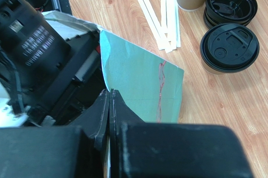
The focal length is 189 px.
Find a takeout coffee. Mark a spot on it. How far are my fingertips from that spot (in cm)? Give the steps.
Where the fingertips would meet: at (108, 94), depth ≈ 14.9 cm
Takeout coffee: at (229, 48), depth ≈ 31.1 cm
Ahead = object depth - fingertip depth = 31.1 - 14.9 = 16.2 cm
Right of the fingertips ≈ 20.1 cm
Down from the fingertips ≈ -5.8 cm
Total distance = √(ahead² + right² + down²) = √(16.2² + 20.1² + (-5.8)²) = 26.5 cm
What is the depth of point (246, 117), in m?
0.368
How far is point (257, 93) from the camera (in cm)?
37.2
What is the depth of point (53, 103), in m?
0.139
